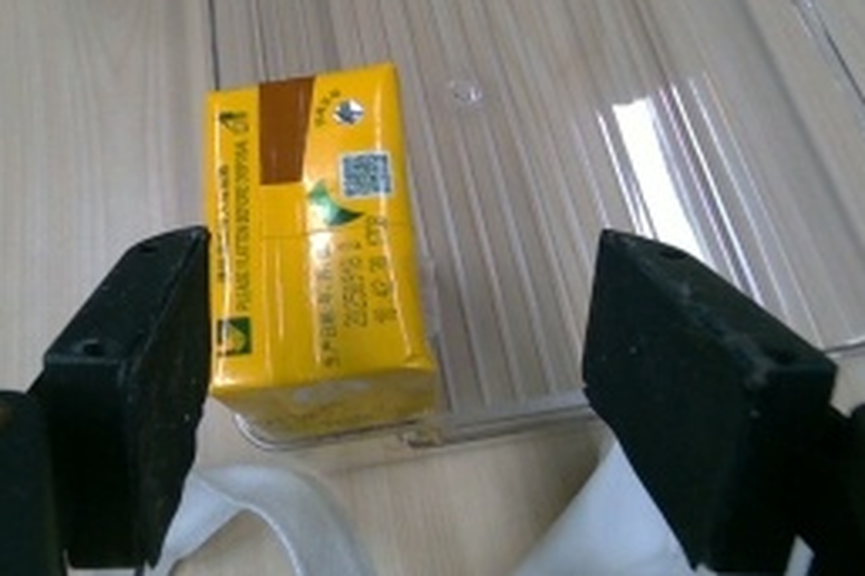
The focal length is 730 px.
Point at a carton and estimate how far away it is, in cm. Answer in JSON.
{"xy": [314, 247], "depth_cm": 13.5}
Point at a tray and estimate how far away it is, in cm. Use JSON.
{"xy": [664, 75], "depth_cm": 26.4}
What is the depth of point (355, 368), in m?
0.126
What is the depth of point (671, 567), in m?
0.173
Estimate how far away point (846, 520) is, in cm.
6.3
